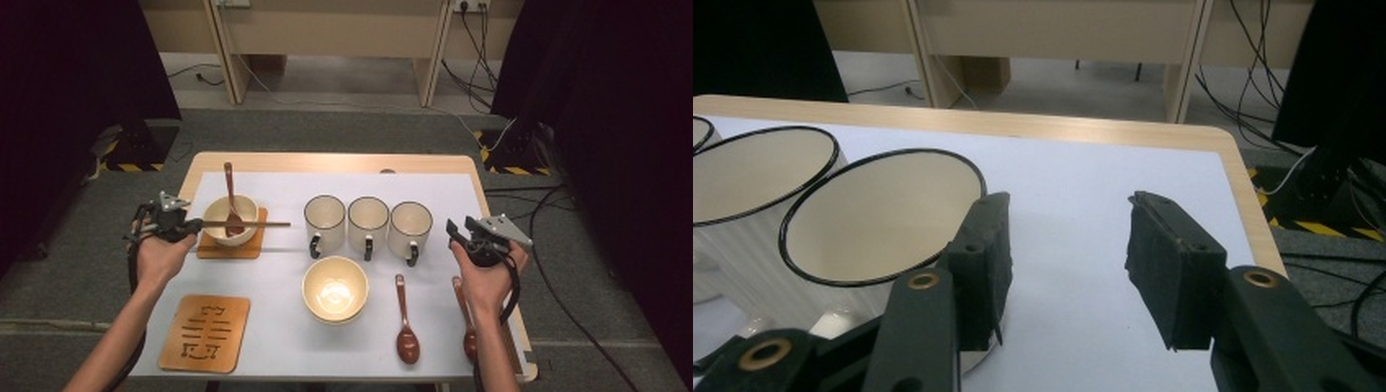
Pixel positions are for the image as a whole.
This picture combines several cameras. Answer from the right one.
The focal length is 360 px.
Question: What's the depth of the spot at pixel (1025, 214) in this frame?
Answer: 28.7 cm.

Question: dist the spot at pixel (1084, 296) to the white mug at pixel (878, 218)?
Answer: 13.2 cm.

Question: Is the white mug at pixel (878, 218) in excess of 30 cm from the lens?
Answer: No.

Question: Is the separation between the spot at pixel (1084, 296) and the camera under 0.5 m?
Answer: Yes.

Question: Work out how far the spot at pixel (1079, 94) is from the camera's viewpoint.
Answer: 204.8 cm.

